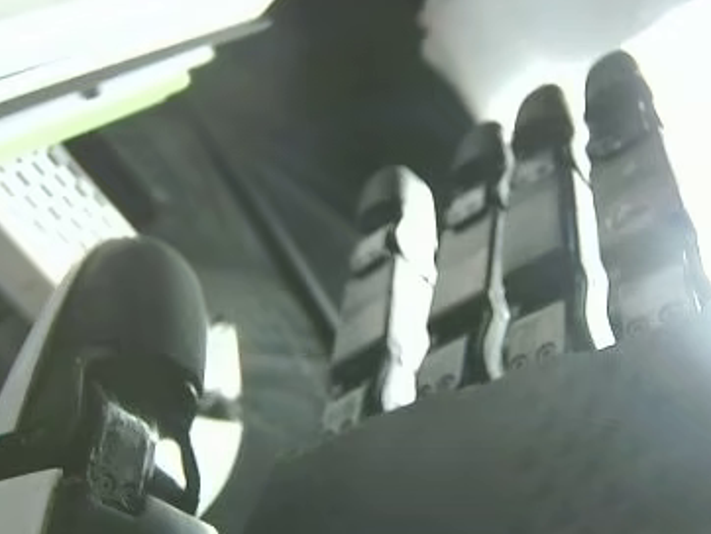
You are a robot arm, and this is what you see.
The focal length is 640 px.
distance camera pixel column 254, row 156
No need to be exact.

Roughly 0.93 m from the viewpoint.

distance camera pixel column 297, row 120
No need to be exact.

Roughly 0.97 m from the viewpoint.

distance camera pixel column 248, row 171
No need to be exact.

Roughly 0.92 m from the viewpoint.

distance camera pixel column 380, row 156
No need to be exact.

Roughly 1.01 m from the viewpoint.

